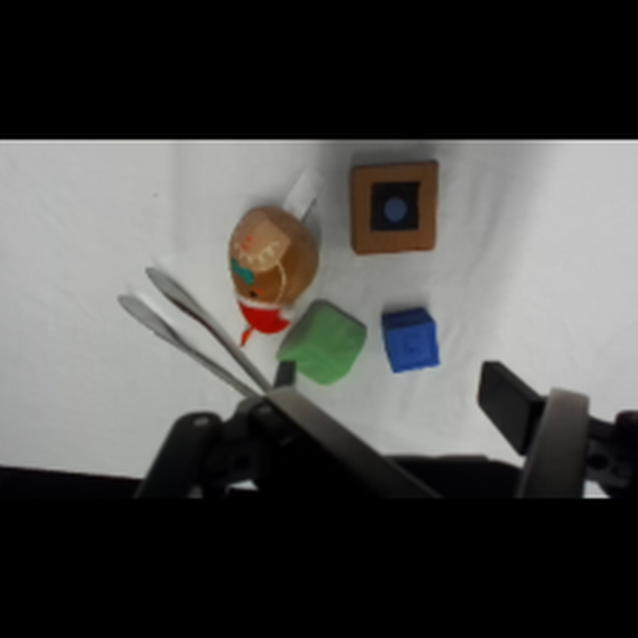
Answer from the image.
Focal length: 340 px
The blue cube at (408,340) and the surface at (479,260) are 13 centimeters apart.
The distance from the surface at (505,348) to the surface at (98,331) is 54 centimeters.
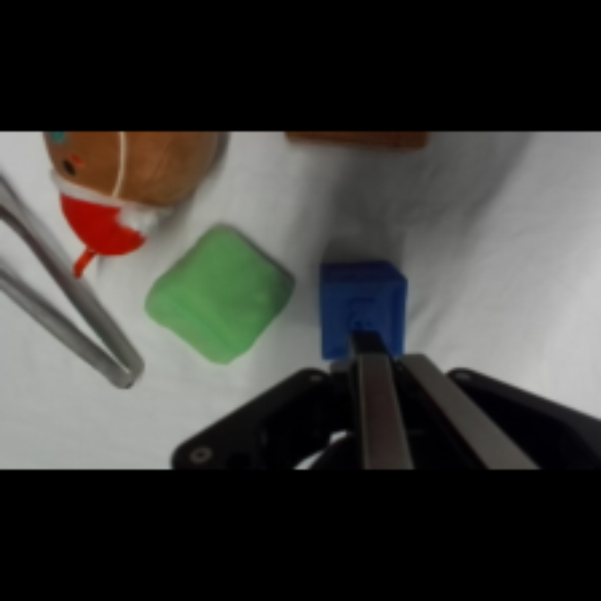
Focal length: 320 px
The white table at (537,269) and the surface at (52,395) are 44 centimeters apart.
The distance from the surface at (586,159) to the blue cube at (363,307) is 19 centimeters.
